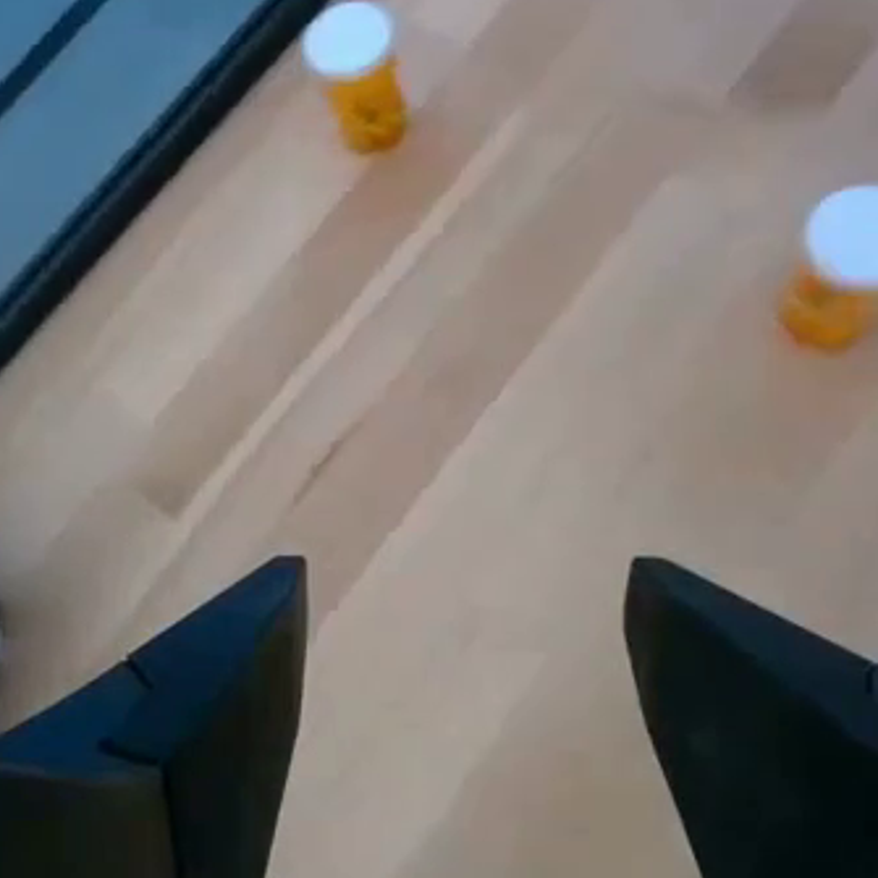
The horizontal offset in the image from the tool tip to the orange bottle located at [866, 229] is 7 inches right.
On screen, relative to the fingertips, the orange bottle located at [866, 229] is higher.
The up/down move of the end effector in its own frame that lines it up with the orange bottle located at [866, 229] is 1 inch up.
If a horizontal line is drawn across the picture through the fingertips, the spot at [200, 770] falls below it.
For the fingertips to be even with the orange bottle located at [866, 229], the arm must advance 10 inches.
